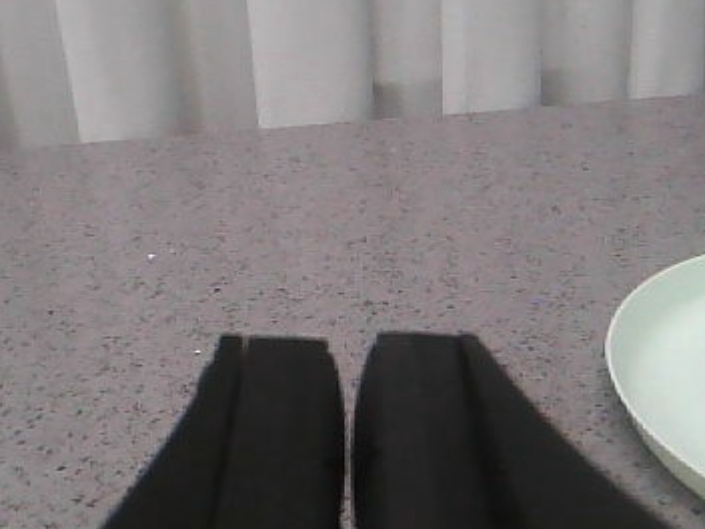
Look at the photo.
Question: distance camera the spot at (x=379, y=325)
In cm, please. Roughly is fine.
Answer: 46 cm, roughly.

Question: Please determine how far apart the spot at (x=127, y=211) and the spot at (x=211, y=417) are. In cm, please. Roughly is fine.
Answer: They're about 52 cm apart.

Question: Estimate the camera's range to the spot at (x=127, y=211). In cm, please. Roughly is fine.
Answer: Looks like 60 cm.

Question: Distance of the spot at (x=529, y=395) relative to the spot at (x=379, y=325)? In cm, please. Roughly is fine.
Answer: Roughly 9 cm in a straight line.

Question: Which object, the spot at (x=211, y=417) or the spot at (x=529, y=395), has more distance to the camera?
Answer: The spot at (x=529, y=395) is deeper.

Question: What's the camera depth reading for the spot at (x=247, y=507)? In cm, please. Roughly is fine.
Answer: I'd estimate 8 cm.

